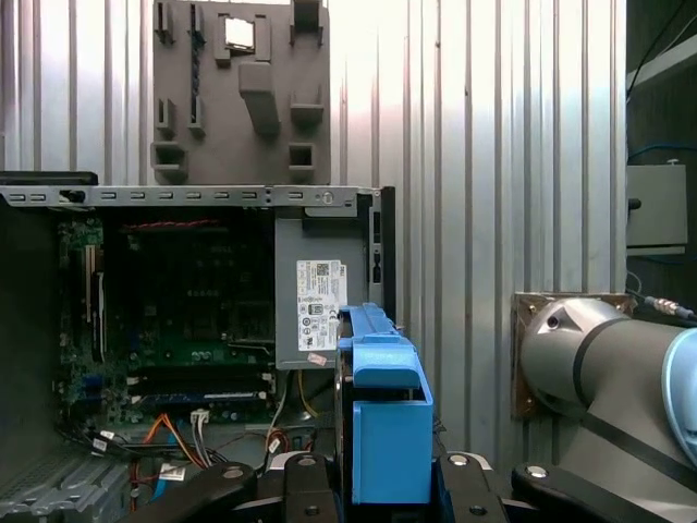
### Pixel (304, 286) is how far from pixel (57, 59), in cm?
Roughly 41.9 cm

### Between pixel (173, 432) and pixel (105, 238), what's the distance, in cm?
Roughly 21.4 cm

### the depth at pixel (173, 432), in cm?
Roughly 45.5 cm

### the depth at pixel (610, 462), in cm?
Roughly 36.4 cm

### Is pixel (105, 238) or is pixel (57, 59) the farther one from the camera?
Pixel (57, 59)

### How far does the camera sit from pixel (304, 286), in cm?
Roughly 37.1 cm

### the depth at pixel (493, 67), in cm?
Roughly 55.2 cm

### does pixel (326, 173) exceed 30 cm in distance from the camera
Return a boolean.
True

